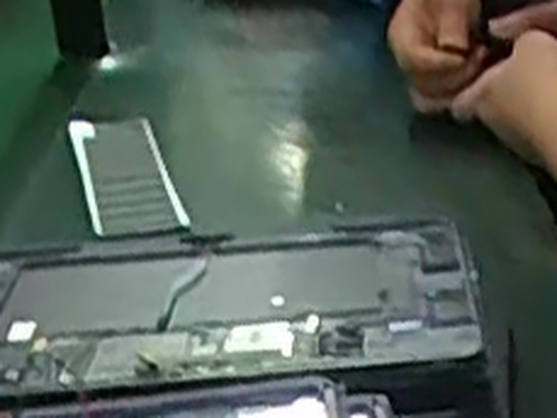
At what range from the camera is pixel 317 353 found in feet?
1.959

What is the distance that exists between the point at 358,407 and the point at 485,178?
535 mm

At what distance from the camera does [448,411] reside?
564 millimetres

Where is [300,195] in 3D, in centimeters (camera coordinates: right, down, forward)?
(1.5, -0.9, 97.3)

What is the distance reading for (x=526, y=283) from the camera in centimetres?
94.1

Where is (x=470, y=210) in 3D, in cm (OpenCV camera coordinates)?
(14.6, 0.0, 104.8)

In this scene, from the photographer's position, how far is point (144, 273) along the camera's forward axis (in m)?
0.702

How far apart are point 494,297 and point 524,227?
0.053 m

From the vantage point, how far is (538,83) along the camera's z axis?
38.66 inches

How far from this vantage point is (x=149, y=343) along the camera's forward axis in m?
0.606

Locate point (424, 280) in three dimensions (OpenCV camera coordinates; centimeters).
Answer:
(6.9, 3.4, 65.4)

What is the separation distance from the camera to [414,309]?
628 millimetres

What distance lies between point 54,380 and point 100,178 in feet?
1.466

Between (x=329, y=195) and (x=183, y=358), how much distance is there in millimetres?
380

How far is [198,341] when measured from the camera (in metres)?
0.609

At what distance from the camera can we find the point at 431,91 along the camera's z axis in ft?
3.758

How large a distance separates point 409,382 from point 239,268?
164mm
